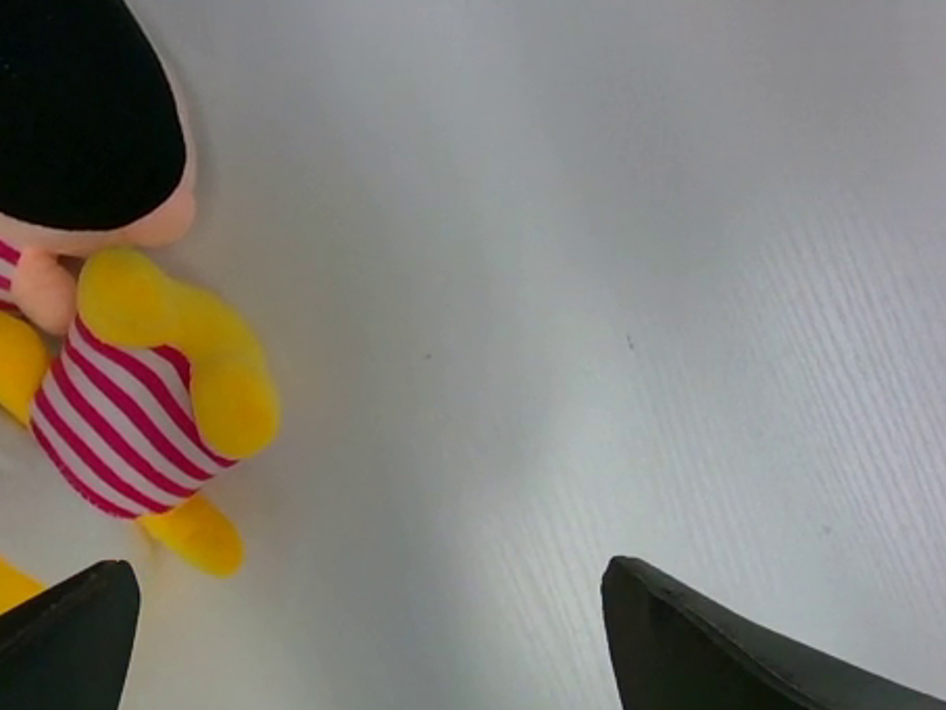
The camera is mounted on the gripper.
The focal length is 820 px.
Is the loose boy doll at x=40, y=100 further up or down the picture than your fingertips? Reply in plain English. In the picture, the loose boy doll at x=40, y=100 appears further up.
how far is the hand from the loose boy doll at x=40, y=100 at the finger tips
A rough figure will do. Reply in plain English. Distance from the fingertips to the loose boy doll at x=40, y=100: 23 centimeters.
